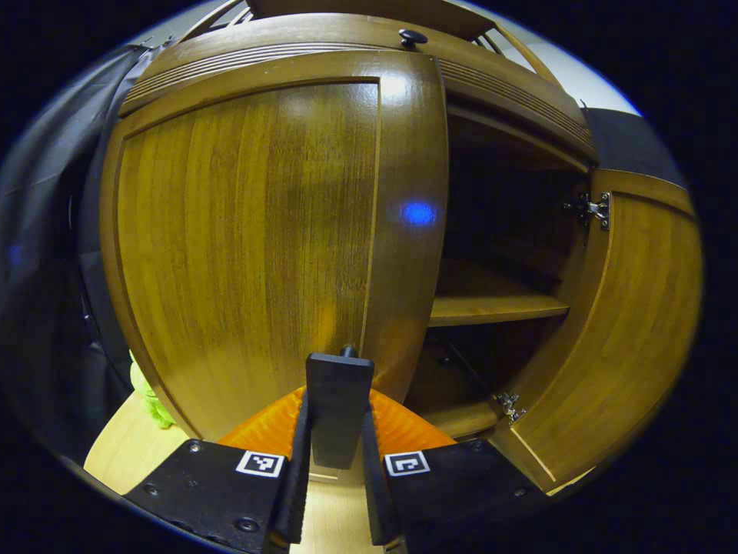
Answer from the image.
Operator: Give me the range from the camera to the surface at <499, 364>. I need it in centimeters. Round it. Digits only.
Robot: 38
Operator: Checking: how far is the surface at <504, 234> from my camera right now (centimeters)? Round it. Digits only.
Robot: 38
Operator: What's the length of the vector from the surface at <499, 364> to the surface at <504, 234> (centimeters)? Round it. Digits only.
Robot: 26
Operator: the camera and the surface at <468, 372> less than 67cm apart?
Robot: Yes.
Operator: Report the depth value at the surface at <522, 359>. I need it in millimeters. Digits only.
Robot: 322
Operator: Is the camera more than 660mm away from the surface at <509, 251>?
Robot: No.
